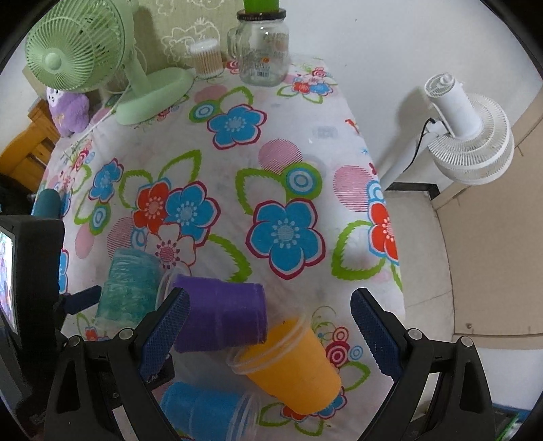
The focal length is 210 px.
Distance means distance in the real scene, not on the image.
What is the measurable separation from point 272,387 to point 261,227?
154 millimetres

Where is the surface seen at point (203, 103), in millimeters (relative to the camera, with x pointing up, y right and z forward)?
(214, -110, 286)

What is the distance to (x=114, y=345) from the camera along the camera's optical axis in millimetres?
58

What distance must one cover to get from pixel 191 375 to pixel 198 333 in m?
0.097

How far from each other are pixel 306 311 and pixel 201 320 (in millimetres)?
105

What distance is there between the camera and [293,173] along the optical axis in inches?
9.39

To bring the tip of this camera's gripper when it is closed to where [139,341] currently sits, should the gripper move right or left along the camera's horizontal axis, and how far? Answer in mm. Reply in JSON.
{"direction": "left", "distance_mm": 54}

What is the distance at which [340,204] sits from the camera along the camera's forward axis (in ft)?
0.741

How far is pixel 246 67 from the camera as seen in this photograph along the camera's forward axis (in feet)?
0.861

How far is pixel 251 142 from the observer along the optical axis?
0.833 feet

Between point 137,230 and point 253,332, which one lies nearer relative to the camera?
point 253,332

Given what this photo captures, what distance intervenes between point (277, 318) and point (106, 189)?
0.304 m

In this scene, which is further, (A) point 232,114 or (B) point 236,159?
(A) point 232,114

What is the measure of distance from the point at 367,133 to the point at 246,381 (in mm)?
736

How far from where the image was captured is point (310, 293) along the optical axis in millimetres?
198

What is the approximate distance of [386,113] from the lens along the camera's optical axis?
1.639ft

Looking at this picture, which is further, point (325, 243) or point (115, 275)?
point (325, 243)

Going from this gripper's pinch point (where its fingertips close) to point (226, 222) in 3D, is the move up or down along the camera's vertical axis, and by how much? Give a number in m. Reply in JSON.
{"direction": "up", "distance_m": 0.047}

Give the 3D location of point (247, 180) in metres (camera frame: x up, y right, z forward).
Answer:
(0.060, -0.026, 0.237)

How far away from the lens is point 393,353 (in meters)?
0.063

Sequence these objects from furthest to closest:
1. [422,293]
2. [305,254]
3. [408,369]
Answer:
[422,293] > [305,254] > [408,369]

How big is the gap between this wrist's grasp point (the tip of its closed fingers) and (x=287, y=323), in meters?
0.049

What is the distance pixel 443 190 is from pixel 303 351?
55.63 inches

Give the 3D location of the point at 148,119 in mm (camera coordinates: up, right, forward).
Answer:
(199, -215, 285)

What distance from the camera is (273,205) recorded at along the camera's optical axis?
227 millimetres

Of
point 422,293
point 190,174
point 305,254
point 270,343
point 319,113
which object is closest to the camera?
point 270,343

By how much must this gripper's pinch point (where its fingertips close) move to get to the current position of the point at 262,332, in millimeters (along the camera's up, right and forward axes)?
(-38, -6, 14)
